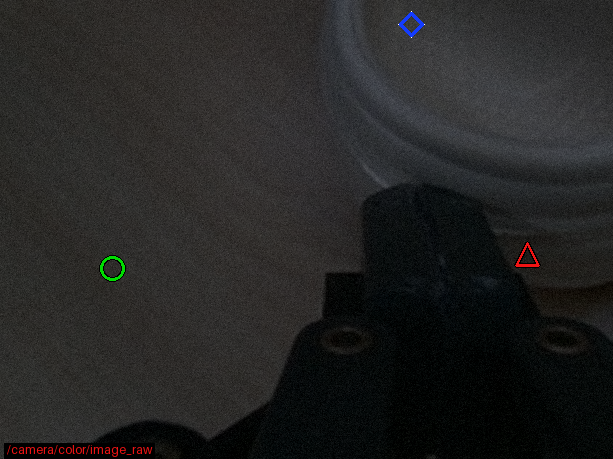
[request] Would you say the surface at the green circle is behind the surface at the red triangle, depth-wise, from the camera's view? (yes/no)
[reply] yes
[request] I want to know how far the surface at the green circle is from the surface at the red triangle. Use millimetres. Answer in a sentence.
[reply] Between the surface at the green circle and the surface at the red triangle, the distance is 112 mm.
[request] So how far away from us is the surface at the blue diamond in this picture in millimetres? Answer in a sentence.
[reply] Relative to the camera, the surface at the blue diamond sits at a depth of 130 mm.
